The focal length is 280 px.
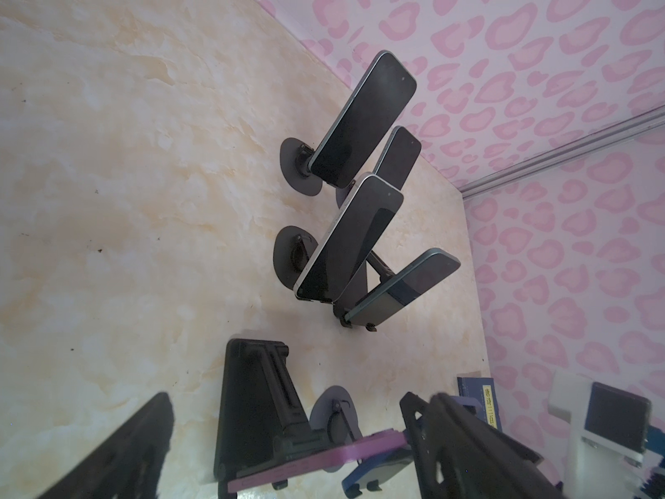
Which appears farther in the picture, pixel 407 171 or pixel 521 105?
pixel 521 105

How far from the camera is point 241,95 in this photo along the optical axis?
359 mm

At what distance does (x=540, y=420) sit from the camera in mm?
720

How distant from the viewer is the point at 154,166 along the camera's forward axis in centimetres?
25.7

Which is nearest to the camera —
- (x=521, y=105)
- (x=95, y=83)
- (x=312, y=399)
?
(x=95, y=83)

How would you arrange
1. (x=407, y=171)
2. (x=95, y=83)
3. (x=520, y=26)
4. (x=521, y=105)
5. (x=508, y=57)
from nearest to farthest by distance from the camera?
1. (x=95, y=83)
2. (x=407, y=171)
3. (x=520, y=26)
4. (x=508, y=57)
5. (x=521, y=105)

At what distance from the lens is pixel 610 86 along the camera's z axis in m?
0.65

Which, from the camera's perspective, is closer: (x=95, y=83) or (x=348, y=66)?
(x=95, y=83)

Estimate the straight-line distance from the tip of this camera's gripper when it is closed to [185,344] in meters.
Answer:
0.20

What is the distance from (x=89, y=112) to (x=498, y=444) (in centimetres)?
34.0

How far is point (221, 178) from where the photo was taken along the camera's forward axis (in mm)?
309

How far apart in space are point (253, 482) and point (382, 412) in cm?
25.9

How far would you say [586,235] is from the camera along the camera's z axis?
74.8cm

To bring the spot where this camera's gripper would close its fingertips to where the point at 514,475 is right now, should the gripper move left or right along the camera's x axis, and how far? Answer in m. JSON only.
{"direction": "right", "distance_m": 0.052}

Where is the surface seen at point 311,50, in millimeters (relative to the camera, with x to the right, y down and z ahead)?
(-43, -355, 532)

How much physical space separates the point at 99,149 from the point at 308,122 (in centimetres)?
29.9

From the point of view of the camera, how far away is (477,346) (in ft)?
2.38

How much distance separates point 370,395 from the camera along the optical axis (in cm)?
40.9

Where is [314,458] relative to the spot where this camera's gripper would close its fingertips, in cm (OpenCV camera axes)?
(0.0, 6.8, 7.5)

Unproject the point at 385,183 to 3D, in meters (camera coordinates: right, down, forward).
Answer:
(0.050, -0.061, 0.286)

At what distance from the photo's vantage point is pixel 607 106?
690 millimetres

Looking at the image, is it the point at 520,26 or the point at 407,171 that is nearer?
the point at 407,171

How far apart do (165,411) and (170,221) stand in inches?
8.56

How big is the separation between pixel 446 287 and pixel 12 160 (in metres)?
0.72

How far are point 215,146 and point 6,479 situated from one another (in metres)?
0.30

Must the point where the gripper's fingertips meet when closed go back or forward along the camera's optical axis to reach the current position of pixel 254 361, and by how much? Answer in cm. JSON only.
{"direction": "forward", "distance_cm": 17.3}

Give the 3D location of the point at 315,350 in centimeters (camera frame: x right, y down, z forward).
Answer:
(-2.4, 12.0, 35.3)
